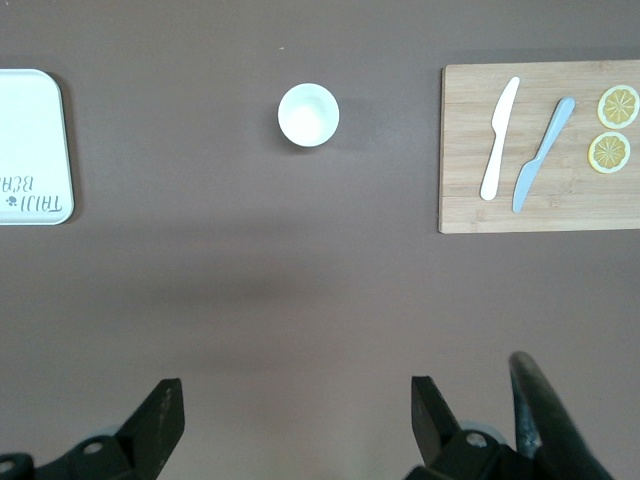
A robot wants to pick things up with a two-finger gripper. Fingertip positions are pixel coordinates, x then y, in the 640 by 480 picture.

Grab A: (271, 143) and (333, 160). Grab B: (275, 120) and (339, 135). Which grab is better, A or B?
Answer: B

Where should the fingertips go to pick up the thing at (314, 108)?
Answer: [[277, 127], [342, 111]]

